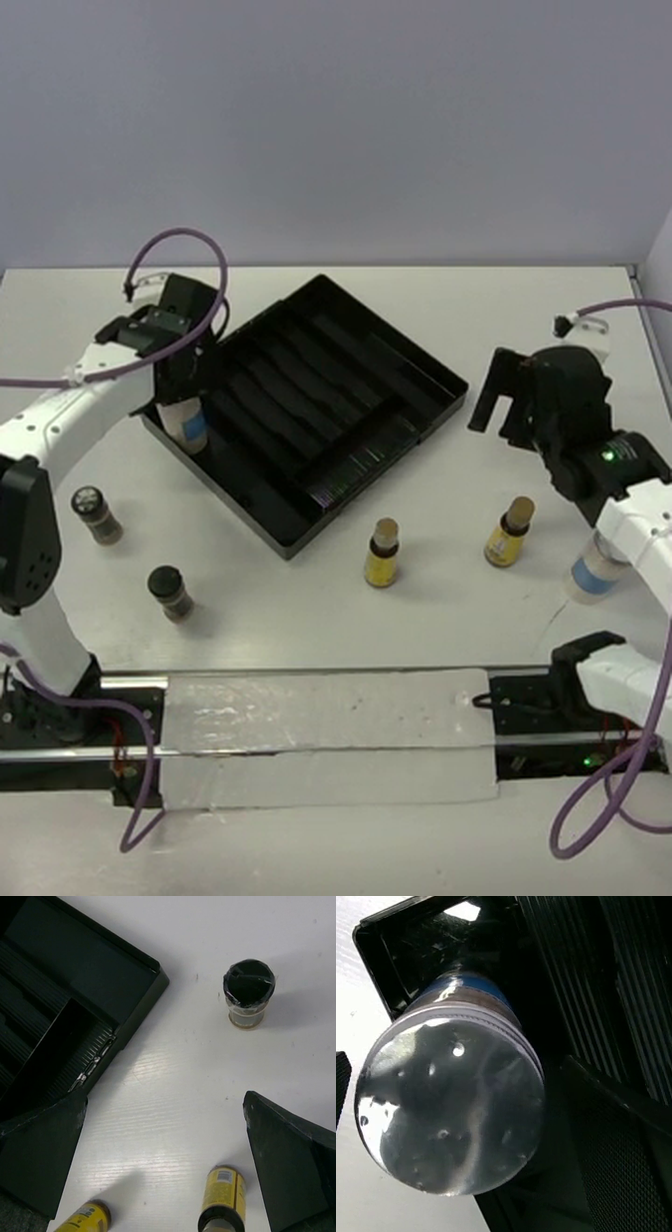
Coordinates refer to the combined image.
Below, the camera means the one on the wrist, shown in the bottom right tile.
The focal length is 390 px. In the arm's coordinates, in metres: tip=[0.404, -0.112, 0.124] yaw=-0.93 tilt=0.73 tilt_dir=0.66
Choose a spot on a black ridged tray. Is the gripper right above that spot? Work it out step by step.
Black ridged tray: at (669, 923)
Where the gripper would land: (453, 1061)
Gap right in the picture ~ 0.125 m
Gap up in the picture ~ 0.061 m
Picture right, in the arm's axes = (cos(yaw), sin(yaw)) = (cos(-0.93), sin(-0.93)) = (0.598, -0.802)
Picture up, in the arm's axes = (-sin(yaw), cos(yaw)) = (0.802, 0.598)
Move = gap right * picture right + gap up * picture up = 0.125 * (0.598, -0.802) + 0.061 * (0.802, 0.598) = (0.124, -0.064) m
Goal = tip + move = (0.404, -0.112) + (0.124, -0.064) = (0.528, -0.176) m
Distance to move = sqrt(0.124**2 + (-0.064)**2) = 0.140 m
Lined up (within 0.02 m)? 0.140 >= 0.02, so no
